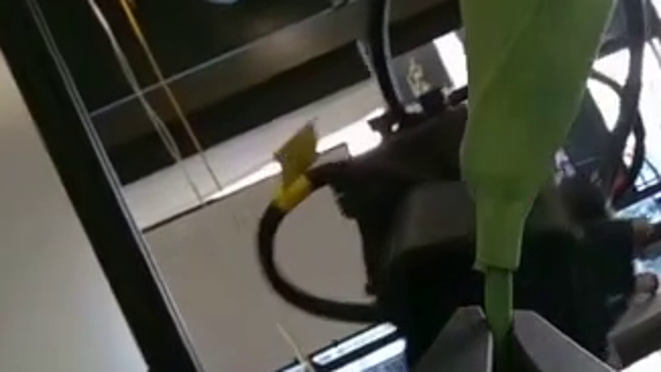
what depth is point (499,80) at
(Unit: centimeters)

9.6 centimeters

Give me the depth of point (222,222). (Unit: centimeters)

336.2 centimeters

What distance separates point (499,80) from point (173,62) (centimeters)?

371.3 centimeters

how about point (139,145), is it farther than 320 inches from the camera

Nope

